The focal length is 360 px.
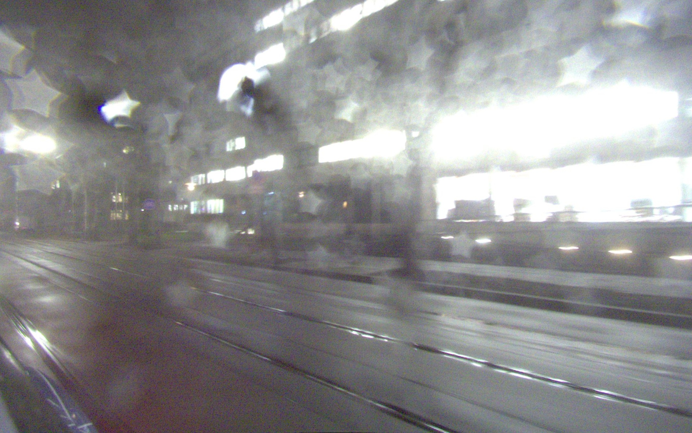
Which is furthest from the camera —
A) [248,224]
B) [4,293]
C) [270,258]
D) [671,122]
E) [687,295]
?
[248,224]

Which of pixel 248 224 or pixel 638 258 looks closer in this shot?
pixel 638 258

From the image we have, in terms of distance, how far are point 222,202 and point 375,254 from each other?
28468 millimetres

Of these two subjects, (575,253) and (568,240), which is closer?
(575,253)

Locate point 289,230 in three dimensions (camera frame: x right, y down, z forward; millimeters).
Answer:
(-4158, 1156, 29300)

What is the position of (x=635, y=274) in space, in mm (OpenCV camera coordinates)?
(8058, 1572, 9829)

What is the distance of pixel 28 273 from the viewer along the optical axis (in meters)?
10.6

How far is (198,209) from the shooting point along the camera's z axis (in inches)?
1712

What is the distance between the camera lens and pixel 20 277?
9875 mm

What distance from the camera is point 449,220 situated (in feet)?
56.8

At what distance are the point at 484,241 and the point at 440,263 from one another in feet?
10.9

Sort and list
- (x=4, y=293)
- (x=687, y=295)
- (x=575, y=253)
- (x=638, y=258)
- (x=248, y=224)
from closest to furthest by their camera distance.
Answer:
(x=687, y=295) → (x=4, y=293) → (x=638, y=258) → (x=575, y=253) → (x=248, y=224)

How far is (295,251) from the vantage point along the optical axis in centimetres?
1835

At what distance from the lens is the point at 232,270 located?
11600 millimetres

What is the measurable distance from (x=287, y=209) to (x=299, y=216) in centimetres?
195

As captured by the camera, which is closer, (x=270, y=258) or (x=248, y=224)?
(x=270, y=258)

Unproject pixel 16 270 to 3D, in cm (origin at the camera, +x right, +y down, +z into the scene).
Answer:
(-1017, 168, 1128)

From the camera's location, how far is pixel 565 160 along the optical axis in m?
17.8

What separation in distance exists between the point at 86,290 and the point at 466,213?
1880 cm

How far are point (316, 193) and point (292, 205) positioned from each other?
129 inches

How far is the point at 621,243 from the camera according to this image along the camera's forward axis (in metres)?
13.1

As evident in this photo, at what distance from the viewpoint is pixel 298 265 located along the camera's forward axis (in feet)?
40.5

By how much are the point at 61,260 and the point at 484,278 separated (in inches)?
616
